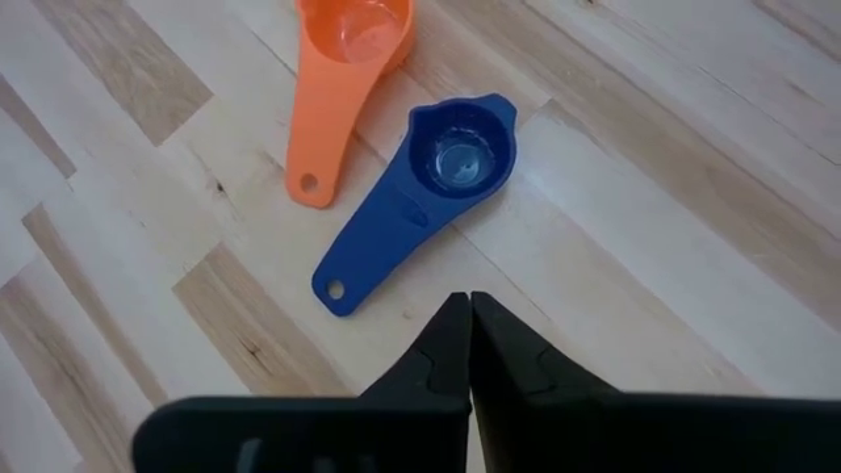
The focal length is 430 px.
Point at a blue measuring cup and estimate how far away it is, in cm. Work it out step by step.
Location: (451, 166)
Edges: (319, 264), (510, 103)
Size in pixels = sqrt((510 - 319)^2 + (264 - 103)^2) = 250 px
True size ≈ 12.3 cm
Distance from the camera = focal length * true size / size in pixels = 430 * 12.3 / 250 = 21.2 cm
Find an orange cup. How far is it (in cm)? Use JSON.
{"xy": [358, 32], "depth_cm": 22.4}
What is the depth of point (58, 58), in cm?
26.9
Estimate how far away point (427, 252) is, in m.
0.219
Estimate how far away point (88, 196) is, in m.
0.248
